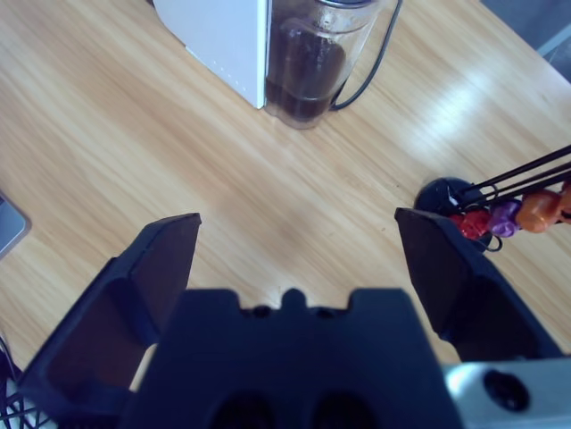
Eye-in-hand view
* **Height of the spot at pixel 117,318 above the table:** 230 millimeters.
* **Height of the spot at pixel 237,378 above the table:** 266 millimeters.
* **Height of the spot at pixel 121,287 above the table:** 233 millimeters.
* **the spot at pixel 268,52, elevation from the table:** 91 millimeters.
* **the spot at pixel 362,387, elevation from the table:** 269 millimeters.
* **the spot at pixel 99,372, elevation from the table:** 236 millimeters.
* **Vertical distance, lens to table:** 312 millimeters.
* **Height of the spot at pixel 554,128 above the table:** 0 millimeters.
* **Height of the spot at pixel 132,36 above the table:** 0 millimeters.
